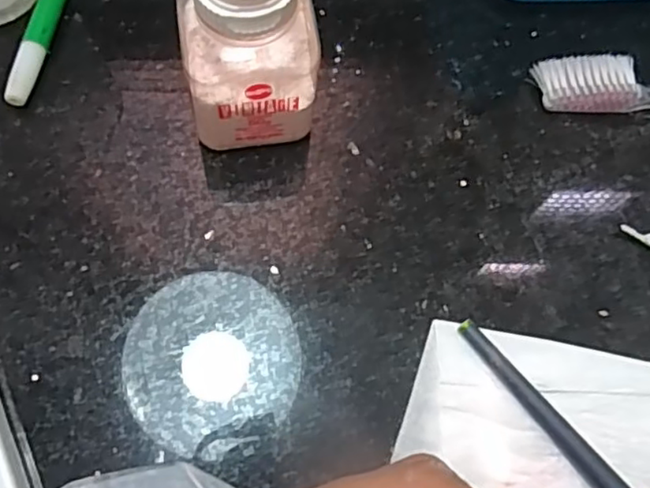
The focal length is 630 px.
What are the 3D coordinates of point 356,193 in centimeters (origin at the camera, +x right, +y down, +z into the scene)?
(1.1, -1.8, 21.7)

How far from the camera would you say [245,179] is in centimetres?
21.5

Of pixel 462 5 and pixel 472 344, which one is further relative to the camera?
pixel 462 5

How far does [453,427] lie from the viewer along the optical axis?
18.9 cm

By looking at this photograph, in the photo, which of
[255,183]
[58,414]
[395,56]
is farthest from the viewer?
[395,56]

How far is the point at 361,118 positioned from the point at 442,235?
0.05 meters

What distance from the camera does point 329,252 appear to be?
209 mm

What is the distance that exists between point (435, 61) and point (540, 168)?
5.7 cm

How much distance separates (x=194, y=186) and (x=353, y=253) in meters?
0.06

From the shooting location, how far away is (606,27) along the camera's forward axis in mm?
249

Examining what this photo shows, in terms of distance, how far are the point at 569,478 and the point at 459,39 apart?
0.16m

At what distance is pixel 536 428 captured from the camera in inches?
7.57

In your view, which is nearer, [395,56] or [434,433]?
[434,433]

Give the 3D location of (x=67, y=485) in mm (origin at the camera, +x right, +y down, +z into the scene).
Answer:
(-71, 66, 178)

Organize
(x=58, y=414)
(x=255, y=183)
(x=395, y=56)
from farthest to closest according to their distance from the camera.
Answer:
(x=395, y=56), (x=255, y=183), (x=58, y=414)

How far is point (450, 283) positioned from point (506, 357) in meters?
0.03

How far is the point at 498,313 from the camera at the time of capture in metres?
0.21

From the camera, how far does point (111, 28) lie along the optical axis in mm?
232

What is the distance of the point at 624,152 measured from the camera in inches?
9.07

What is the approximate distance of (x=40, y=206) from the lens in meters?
0.20

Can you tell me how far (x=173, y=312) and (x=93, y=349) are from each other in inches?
1.03

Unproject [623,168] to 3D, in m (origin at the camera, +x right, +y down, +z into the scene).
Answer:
(0.106, -0.028, 0.228)
